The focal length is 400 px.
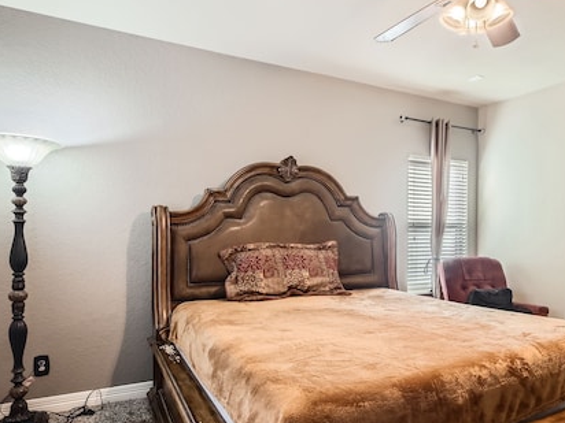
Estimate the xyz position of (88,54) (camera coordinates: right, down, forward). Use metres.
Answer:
(-1.40, -1.14, 3.16)

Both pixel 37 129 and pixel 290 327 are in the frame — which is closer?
pixel 290 327

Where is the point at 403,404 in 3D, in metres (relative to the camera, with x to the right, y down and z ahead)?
(0.40, 0.63, 1.24)

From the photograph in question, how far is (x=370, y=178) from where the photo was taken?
4.12 m

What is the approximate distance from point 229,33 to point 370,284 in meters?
2.45

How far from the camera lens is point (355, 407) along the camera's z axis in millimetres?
1183

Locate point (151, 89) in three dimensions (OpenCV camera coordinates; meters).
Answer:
(-1.01, -0.95, 3.34)

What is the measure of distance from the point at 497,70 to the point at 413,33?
1.16m

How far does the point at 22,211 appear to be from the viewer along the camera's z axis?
2690mm

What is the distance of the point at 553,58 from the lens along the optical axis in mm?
3289

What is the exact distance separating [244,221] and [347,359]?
2.03 m

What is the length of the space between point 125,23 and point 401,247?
3189 millimetres

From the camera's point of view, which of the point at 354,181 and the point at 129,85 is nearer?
the point at 129,85

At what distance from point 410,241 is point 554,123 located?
188 centimetres

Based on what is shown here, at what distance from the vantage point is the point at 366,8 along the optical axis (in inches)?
108

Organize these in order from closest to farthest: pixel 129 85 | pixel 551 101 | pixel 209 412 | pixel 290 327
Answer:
pixel 209 412, pixel 290 327, pixel 129 85, pixel 551 101

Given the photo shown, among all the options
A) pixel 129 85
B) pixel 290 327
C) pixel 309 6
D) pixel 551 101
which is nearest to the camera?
pixel 290 327

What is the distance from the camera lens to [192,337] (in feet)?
7.34

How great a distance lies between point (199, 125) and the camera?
11.4 feet

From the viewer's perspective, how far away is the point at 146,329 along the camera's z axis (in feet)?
10.5

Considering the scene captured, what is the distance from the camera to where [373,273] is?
377 centimetres

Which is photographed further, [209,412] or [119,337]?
[119,337]

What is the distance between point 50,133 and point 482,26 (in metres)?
2.89
